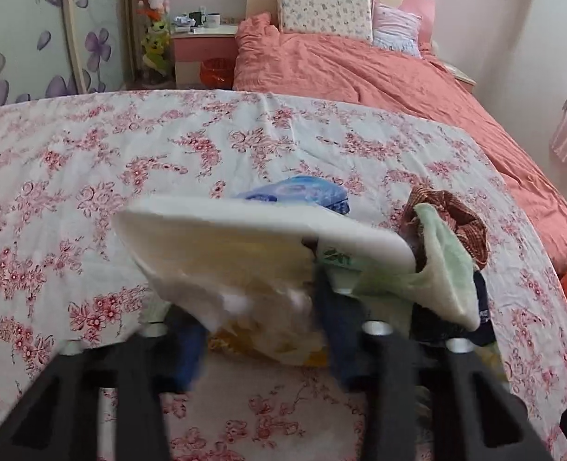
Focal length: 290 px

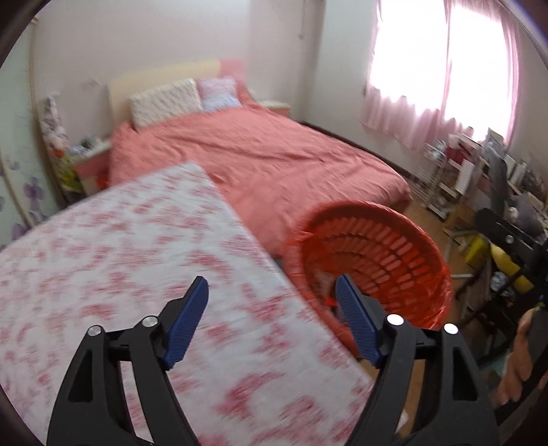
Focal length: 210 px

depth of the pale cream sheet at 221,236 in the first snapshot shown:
8.9 centimetres
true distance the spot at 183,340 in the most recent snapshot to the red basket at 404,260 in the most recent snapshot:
41.7 centimetres
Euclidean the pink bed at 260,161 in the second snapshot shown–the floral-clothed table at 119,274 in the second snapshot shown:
91.4 centimetres
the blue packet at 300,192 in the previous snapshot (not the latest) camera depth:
19.6 centimetres
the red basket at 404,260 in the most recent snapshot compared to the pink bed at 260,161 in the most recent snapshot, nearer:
the red basket
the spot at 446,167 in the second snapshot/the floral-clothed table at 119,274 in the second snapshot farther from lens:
the spot at 446,167 in the second snapshot
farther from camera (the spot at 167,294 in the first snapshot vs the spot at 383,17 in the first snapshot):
the spot at 383,17 in the first snapshot
